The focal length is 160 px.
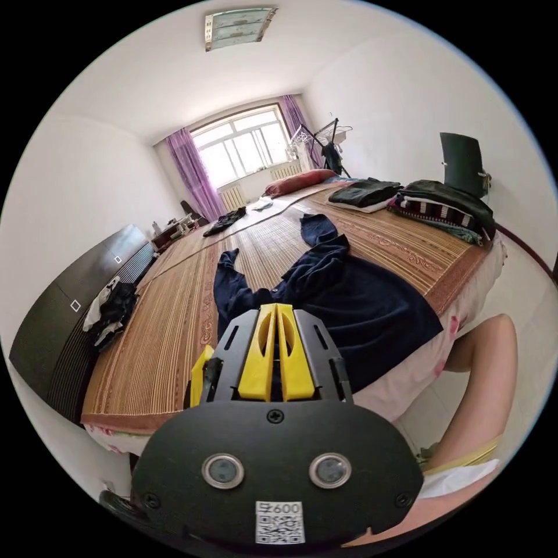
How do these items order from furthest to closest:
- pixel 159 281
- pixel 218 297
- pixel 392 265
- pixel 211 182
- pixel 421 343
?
pixel 211 182 → pixel 159 281 → pixel 218 297 → pixel 392 265 → pixel 421 343

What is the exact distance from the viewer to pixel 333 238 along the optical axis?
651 millimetres

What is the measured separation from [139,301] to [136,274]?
90.5cm

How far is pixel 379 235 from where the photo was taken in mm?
536

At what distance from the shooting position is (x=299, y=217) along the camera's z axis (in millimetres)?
964

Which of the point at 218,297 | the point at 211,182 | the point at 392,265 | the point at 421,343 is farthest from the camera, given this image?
the point at 211,182

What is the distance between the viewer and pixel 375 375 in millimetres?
263

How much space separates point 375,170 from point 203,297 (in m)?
3.960

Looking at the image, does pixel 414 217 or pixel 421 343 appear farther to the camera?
pixel 414 217

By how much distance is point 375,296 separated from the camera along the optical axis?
39.4 cm

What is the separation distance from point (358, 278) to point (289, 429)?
19.12 inches

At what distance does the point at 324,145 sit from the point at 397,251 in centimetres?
349.1

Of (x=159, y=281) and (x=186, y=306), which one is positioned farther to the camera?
(x=159, y=281)

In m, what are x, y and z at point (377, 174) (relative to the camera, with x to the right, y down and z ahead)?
(2.084, -2.361, 2.645)

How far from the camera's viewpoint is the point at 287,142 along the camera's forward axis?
3.550 meters

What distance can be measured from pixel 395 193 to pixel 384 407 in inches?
41.01

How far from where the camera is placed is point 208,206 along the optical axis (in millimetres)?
3813

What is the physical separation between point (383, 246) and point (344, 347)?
392 mm

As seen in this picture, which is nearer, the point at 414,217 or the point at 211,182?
the point at 414,217

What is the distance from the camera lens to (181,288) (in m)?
0.803

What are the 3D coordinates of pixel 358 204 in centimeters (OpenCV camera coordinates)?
(39.5, -40.9, 71.1)

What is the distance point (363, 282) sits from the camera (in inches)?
17.36

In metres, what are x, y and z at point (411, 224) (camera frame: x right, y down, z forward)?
(0.553, -0.258, 0.527)
